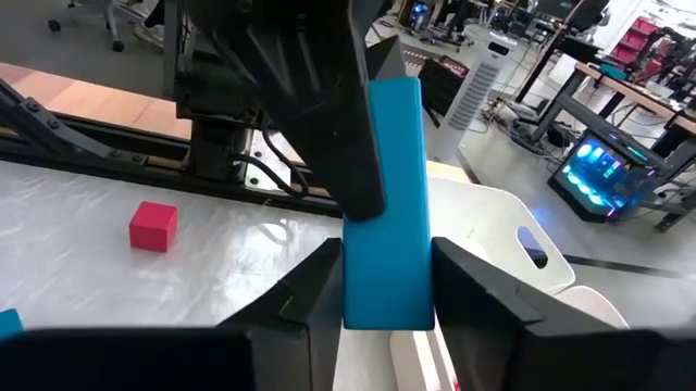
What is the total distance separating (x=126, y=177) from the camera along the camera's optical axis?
35.5 cm

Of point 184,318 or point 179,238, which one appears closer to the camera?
point 184,318

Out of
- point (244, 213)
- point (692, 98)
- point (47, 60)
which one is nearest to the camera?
point (244, 213)

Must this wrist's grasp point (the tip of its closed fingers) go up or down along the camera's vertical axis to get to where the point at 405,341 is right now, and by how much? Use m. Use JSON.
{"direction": "down", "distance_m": 0.097}

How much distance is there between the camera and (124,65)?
7.914ft

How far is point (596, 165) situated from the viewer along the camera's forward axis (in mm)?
2709

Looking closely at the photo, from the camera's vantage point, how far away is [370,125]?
9.9 centimetres

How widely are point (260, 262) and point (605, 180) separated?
10.135ft

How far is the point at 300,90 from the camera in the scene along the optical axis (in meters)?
0.10

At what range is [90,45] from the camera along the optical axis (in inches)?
98.38

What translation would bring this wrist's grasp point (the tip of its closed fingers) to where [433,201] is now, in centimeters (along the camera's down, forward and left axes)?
(-1.1, 31.2, -9.2)

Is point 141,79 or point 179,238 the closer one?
point 179,238

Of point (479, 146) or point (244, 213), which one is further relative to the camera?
point (479, 146)

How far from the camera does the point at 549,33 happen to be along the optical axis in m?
3.58

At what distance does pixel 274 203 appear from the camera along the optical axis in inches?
15.56

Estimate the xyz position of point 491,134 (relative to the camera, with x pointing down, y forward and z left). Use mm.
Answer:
(-617, 3519, -1437)

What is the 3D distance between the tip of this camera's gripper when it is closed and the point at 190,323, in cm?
22.1

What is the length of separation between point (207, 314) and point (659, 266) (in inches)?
125.15

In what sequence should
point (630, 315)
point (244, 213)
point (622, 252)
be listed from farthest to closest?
1. point (622, 252)
2. point (630, 315)
3. point (244, 213)

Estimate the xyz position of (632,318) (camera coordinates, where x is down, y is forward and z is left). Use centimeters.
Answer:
(66.6, 187.9, -153.6)

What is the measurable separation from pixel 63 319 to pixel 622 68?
3.99m

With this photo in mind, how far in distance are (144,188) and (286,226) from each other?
0.492 feet

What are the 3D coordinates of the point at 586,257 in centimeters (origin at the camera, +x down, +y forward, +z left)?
(39.9, 222.6, -152.5)

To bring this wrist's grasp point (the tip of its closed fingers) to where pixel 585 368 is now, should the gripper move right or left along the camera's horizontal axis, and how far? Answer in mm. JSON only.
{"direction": "right", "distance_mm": 20}

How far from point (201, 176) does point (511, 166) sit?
3.10 metres

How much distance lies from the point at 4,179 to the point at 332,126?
0.38 metres

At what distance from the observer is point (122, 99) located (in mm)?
457
